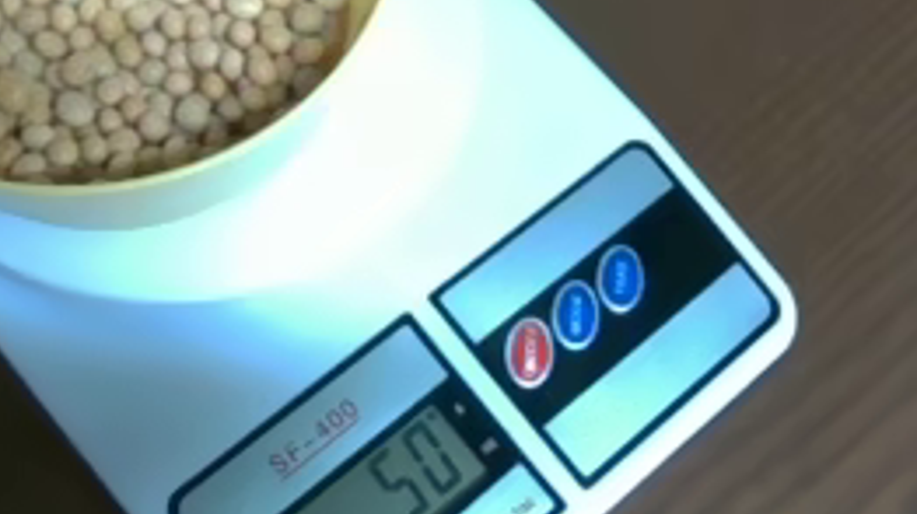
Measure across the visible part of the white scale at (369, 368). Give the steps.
Real size ≈ 15.1 cm
Opposite edges: (91, 464), (587, 59)
Size in the image = √((587 - 91)² + (464 - 59)²) = 640 px
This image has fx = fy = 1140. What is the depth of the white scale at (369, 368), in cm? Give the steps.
Depth = focal length · real size / size in the image = 1140 · 15.1 / 640 = 26.9 cm
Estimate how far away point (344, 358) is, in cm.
24.9
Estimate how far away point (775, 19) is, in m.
0.32
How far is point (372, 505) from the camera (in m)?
0.24
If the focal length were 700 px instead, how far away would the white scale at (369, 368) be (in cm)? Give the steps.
Depth = focal length · real size / size in the image = 700 · 15.1 / 640 = 16.5 cm
